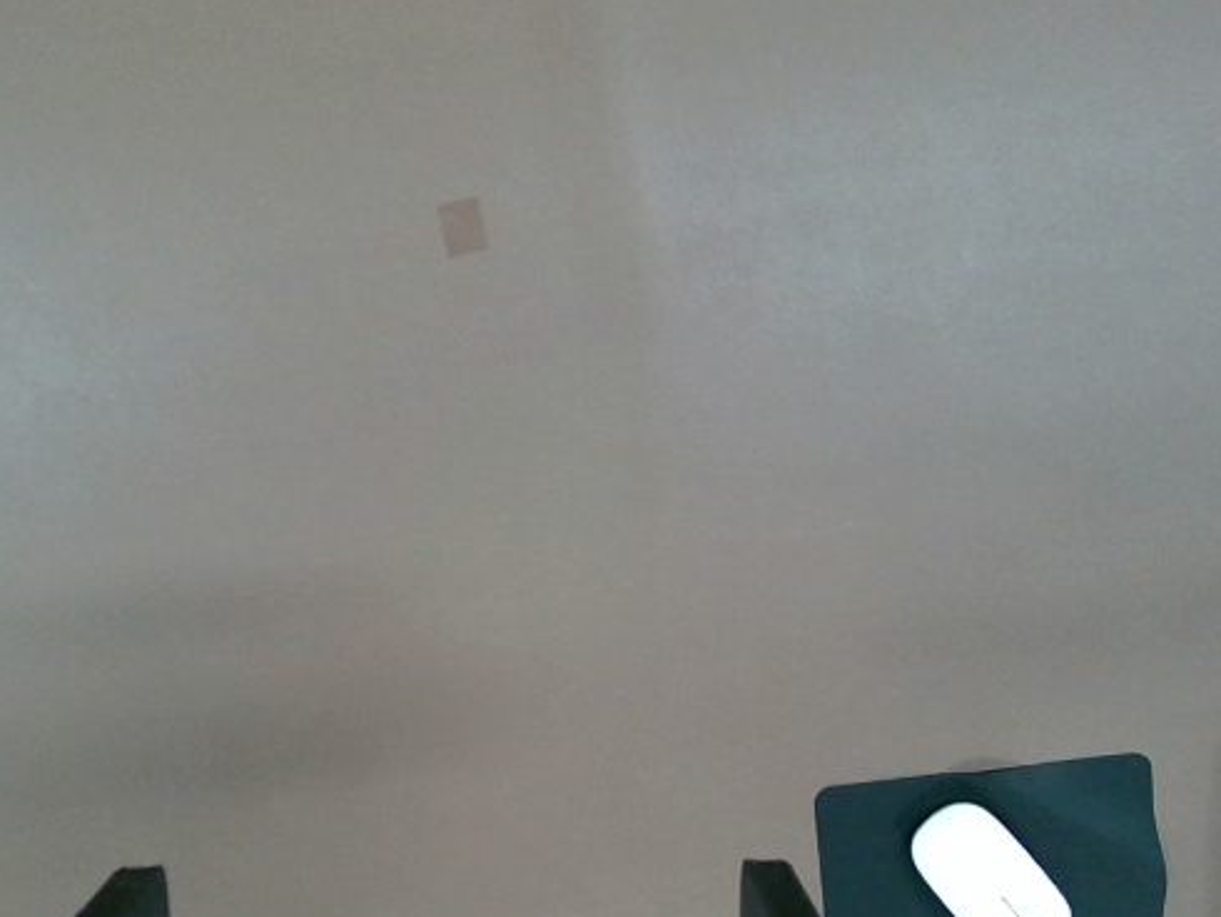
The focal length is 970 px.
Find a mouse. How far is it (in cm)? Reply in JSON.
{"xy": [990, 880], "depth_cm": 56.7}
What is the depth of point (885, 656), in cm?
57.2
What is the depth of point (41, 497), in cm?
56.7
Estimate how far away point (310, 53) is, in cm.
53.0
